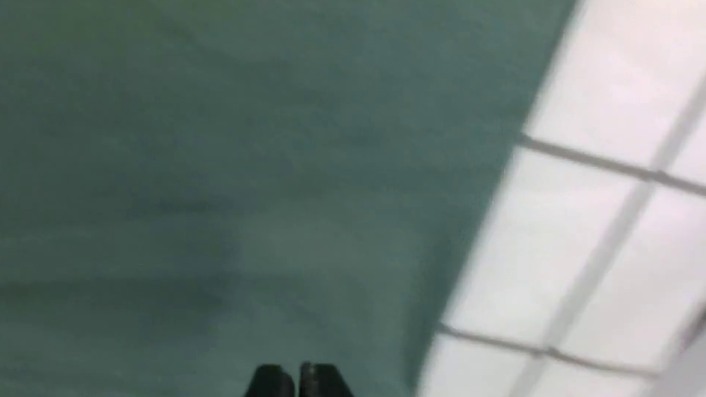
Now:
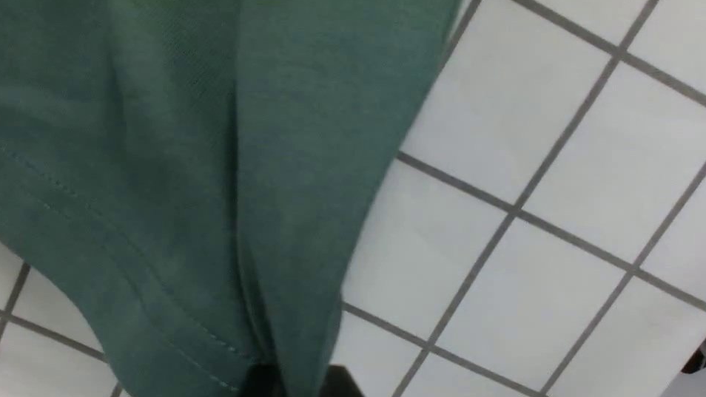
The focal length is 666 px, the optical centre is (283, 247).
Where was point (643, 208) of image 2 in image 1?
[551, 292]
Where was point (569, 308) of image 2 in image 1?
out of view
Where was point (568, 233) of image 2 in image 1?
[468, 338]
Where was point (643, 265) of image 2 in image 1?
[563, 351]
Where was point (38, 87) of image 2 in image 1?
out of view
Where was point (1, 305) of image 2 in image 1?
out of view
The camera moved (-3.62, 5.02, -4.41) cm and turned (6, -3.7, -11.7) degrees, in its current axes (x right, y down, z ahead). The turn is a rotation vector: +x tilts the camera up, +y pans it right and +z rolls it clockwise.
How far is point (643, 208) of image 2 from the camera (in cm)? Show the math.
Same point in image 1: (551, 292)
Lens distortion: small
Without the rotation = (551, 292) rotated by (-6, 3.7, 11.7) degrees = (584, 425)
Disparity in y = 425 - 208 = 217 px
Pixels from centre = 425 - 247 = 178 px
Depth = (focal length * move down - pixels from centre * move ahead) / disparity = (666 * 5.02 - 178 * (-4.41)) / 217 = (3343.32 - (-784.98)) / 217 = 4128.3 / 217 = 19.0 cm
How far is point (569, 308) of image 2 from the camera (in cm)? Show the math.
Same point in image 1: out of view, so can't triangulate
Depth by eye: about 20.1 cm
